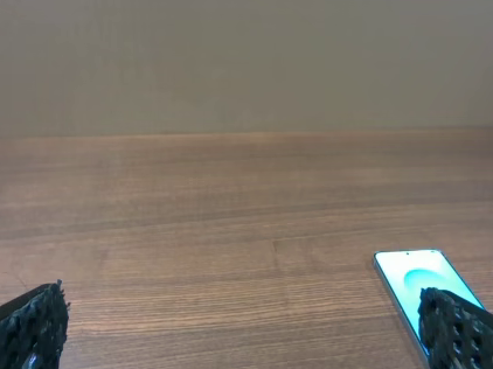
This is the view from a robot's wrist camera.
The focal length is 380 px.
- remaining TCP advance to the phone (centimetres): 20
- side shift to align with the phone (centimetres; use signs: + is right): 15
